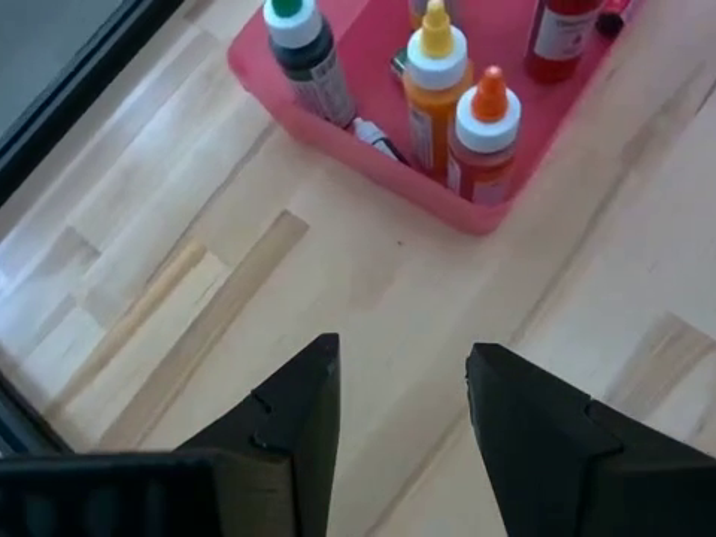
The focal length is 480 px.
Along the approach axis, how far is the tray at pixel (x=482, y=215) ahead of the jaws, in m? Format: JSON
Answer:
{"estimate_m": 0.147}
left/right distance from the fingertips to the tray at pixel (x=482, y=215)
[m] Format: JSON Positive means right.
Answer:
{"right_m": 0.050}
